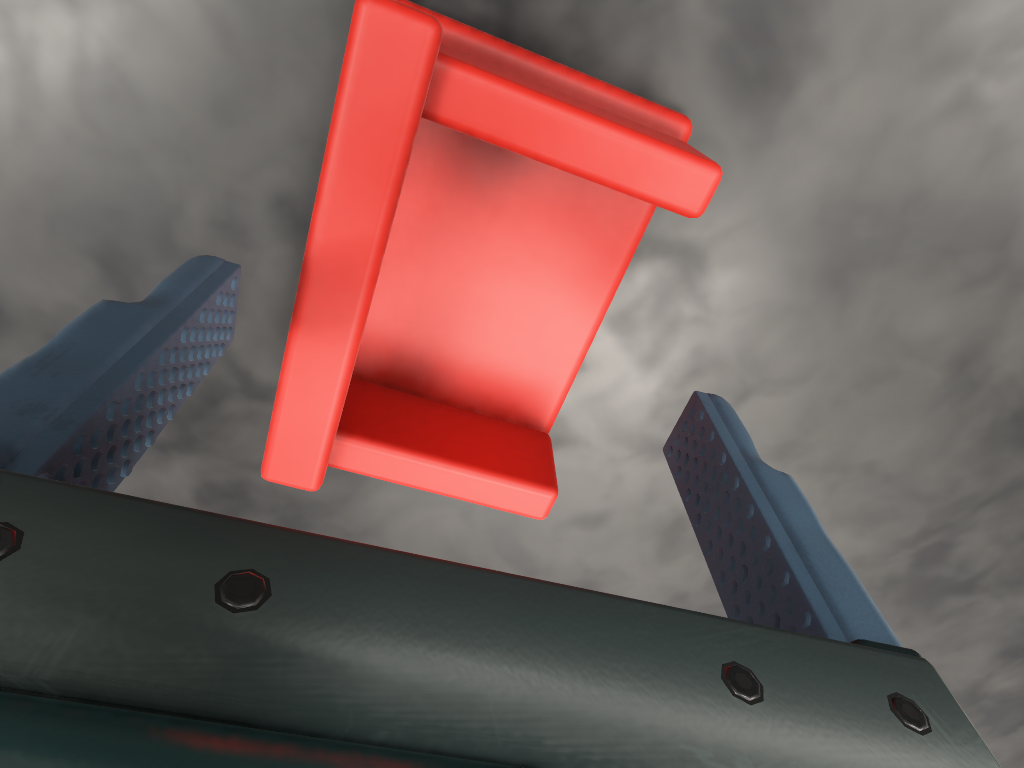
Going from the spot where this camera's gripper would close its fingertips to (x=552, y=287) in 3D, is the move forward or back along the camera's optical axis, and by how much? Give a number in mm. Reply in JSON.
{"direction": "forward", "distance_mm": 43}

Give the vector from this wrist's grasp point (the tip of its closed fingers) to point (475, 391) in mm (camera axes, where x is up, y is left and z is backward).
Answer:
(-7, 3, -62)

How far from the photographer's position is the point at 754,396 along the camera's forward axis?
228mm

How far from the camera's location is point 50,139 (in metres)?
0.177

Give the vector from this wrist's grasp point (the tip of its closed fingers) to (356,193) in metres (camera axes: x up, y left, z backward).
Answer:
(0.038, 0.025, 0.013)

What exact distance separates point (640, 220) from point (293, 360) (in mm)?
107

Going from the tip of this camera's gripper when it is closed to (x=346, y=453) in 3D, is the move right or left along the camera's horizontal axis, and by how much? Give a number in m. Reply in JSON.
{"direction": "left", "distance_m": 0.039}

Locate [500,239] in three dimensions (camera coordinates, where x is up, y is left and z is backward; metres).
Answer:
(0.043, 0.003, -0.187)

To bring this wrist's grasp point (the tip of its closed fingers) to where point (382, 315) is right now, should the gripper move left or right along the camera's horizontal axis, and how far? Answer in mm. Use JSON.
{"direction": "left", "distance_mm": 32}

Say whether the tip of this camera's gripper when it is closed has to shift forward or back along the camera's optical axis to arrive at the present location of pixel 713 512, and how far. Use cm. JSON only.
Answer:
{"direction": "back", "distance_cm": 1.9}

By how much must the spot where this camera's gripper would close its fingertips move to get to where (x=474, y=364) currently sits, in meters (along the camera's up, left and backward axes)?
(0.002, 0.003, -0.056)

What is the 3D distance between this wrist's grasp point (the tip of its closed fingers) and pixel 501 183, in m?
0.060

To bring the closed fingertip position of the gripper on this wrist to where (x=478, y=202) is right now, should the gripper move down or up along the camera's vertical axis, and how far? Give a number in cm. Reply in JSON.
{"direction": "up", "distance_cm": 4.8}

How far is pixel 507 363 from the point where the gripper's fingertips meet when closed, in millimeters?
57

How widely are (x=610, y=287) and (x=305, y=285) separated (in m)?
0.093

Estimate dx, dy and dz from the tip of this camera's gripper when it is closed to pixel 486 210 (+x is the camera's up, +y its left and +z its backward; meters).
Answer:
(0.046, -0.002, -0.030)

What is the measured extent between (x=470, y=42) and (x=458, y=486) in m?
0.124

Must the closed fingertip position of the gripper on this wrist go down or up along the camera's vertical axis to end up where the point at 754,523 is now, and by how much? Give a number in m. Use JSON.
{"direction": "down", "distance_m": 0.031}

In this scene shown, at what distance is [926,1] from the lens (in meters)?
0.165

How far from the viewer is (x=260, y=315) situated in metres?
0.206
